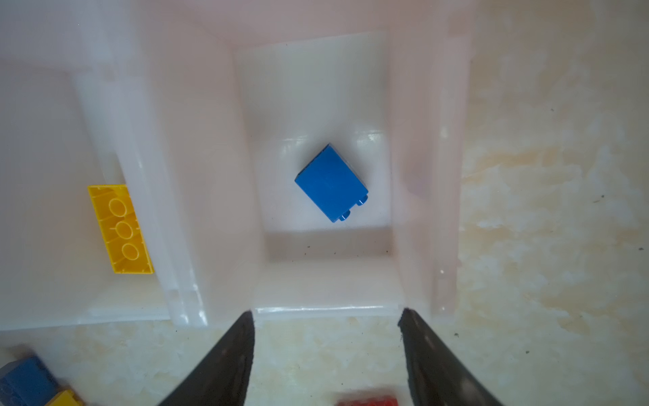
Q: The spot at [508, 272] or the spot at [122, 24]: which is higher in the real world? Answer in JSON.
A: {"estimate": "spot at [122, 24]"}
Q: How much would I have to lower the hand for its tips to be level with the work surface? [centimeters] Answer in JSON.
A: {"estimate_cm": 8.6}
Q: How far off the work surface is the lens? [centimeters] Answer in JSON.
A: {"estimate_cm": 16.2}
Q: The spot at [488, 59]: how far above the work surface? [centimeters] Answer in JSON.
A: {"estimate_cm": 0.0}
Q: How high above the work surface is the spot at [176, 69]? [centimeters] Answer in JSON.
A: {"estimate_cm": 6.6}
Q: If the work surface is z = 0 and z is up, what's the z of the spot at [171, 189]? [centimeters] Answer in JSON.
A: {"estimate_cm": 8.1}
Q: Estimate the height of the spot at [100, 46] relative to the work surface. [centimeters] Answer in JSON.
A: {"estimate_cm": 8.0}
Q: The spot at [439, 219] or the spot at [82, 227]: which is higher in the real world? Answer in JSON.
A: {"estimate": "spot at [439, 219]"}
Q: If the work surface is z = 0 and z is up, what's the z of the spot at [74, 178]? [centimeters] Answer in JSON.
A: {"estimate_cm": 2.3}
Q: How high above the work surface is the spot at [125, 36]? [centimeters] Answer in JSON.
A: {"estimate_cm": 8.0}
